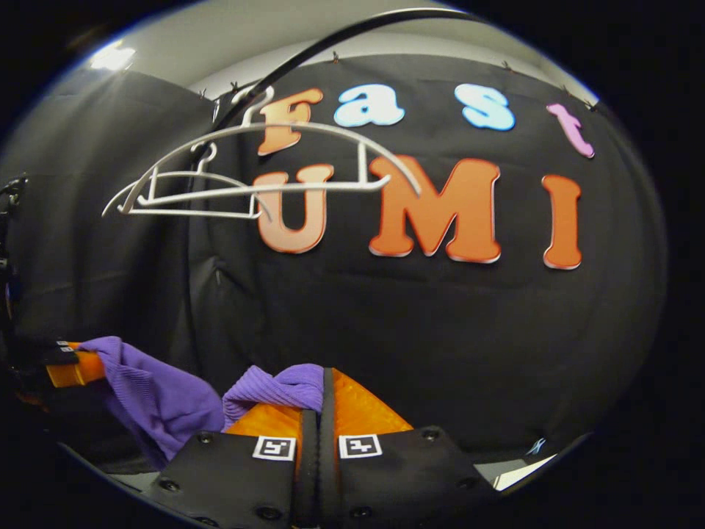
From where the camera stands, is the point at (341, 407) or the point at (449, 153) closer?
The point at (341, 407) sits closer.
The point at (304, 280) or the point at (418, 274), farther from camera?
The point at (304, 280) is farther.
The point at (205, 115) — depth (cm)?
That's 77.7 cm.
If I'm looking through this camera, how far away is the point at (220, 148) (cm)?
82.9 cm.
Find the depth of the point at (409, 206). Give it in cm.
The camera is 63.9 cm from the point at (409, 206).
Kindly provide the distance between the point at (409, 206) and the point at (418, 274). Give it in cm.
Straight line: 22.0 cm.
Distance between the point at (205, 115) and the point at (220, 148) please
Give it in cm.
28.0 cm
